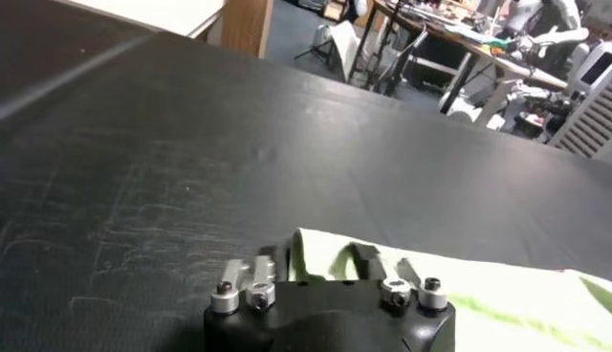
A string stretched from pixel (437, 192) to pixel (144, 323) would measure 31.3 cm.
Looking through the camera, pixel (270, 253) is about 22.7 cm away.
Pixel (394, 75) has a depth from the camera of 217.5 cm.
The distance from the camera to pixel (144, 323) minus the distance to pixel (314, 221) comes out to -10.2 cm.
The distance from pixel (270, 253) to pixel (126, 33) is 42.6 cm.
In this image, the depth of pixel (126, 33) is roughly 45.9 cm.
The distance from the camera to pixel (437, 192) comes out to 36.1 cm.
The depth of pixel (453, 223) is 32.5 cm.
